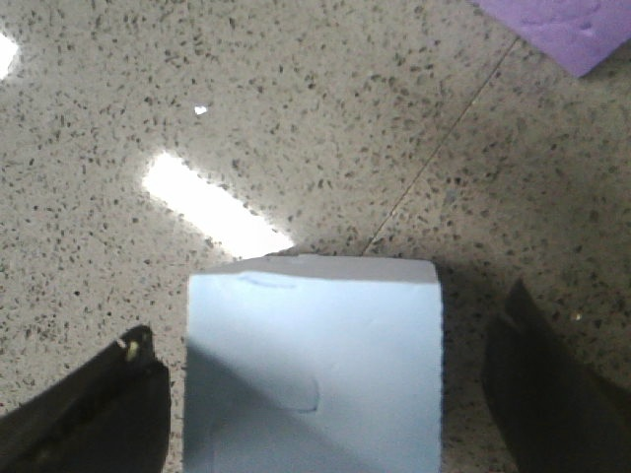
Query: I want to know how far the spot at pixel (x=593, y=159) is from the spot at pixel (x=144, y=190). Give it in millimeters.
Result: My estimate is 158 mm.
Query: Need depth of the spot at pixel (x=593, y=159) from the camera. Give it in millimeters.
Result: 159 mm from the camera.
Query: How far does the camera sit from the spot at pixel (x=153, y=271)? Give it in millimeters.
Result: 186 mm or so.
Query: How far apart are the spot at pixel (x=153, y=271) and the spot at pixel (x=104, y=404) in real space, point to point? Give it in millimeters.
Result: Around 101 mm, point to point.
